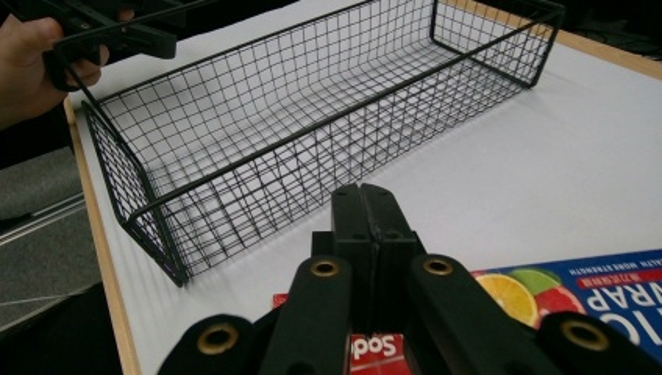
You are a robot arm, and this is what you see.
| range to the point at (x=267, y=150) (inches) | 7.6 |
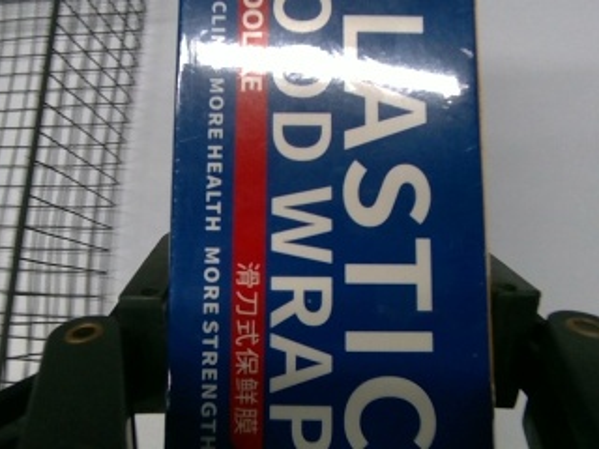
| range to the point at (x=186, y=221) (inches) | 2.7 |
